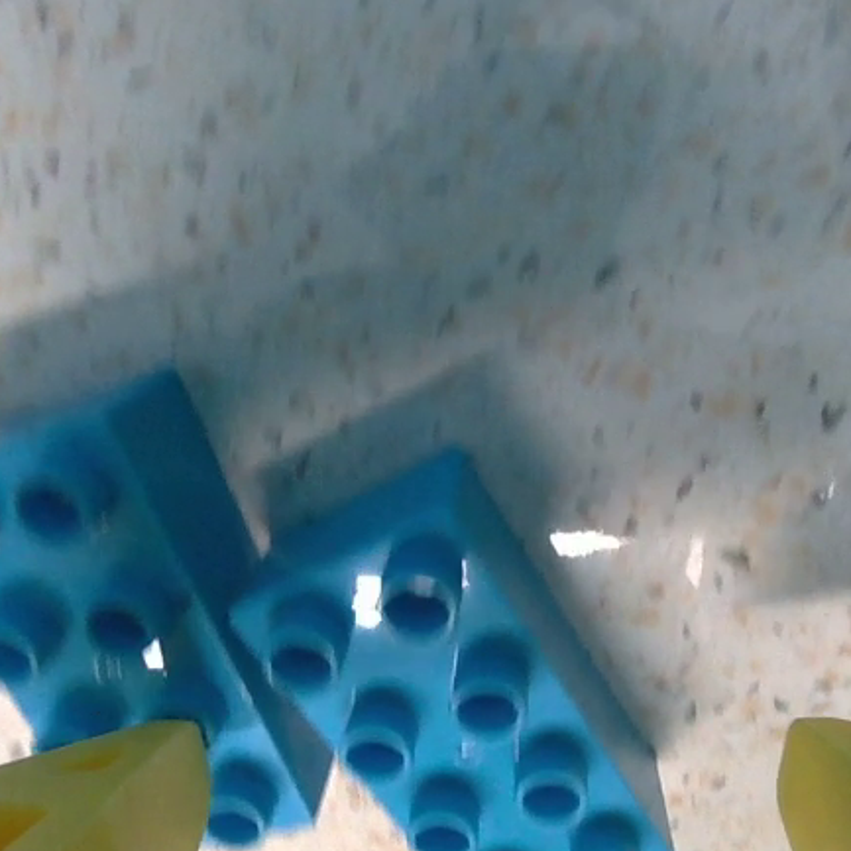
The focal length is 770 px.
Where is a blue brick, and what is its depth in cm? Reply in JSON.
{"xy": [401, 612], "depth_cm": 8.8}
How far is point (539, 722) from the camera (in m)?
0.098
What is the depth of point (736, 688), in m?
0.117
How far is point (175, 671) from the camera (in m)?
0.099
